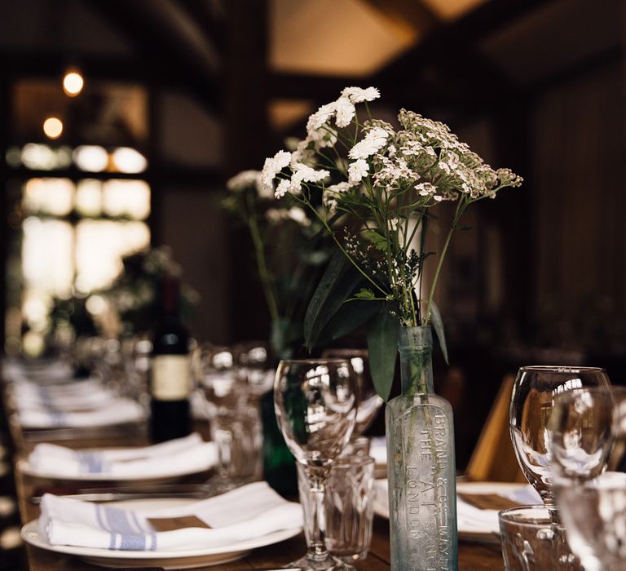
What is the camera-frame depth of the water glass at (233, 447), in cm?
145.0
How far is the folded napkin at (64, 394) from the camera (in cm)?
283.4
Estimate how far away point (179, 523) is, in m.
1.06
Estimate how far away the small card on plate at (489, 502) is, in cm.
119.1
